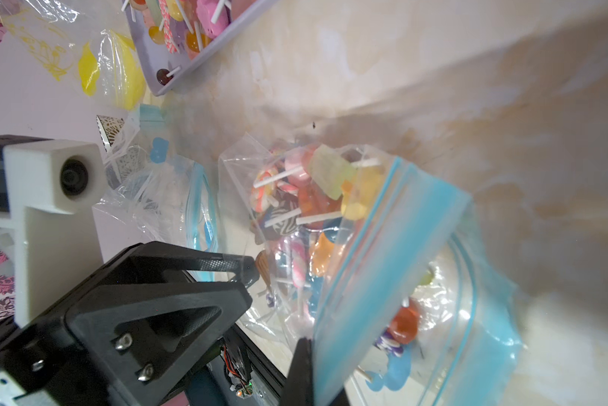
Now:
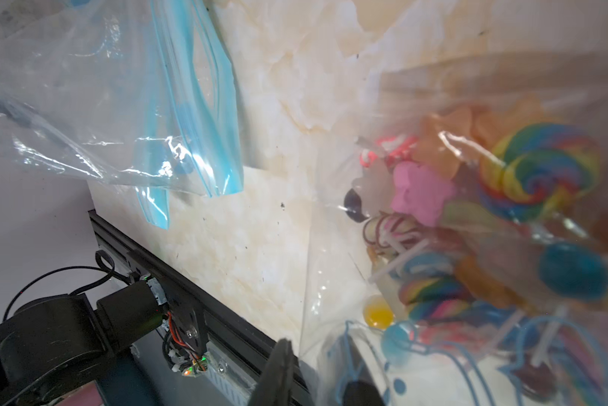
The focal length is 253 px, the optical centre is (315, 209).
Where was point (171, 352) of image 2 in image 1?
[230, 374]
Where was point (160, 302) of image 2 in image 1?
[218, 338]
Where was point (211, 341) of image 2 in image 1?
[253, 371]
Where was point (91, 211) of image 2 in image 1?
hidden
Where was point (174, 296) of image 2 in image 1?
[227, 335]
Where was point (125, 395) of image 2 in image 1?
[201, 400]
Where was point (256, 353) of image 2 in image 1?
[279, 386]
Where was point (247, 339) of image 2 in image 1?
[273, 375]
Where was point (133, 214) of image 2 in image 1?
hidden
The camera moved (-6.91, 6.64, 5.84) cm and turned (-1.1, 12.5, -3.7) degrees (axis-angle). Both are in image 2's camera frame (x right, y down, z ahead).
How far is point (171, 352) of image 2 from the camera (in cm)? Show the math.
Same point in image 1: (230, 374)
Lens distortion: small, but non-square pixels can throw off triangulation
Estimated depth: about 36.0 cm
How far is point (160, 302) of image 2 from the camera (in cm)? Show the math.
Same point in image 1: (218, 338)
Lens distortion: small, but non-square pixels can throw off triangulation
Estimated depth: about 32.4 cm
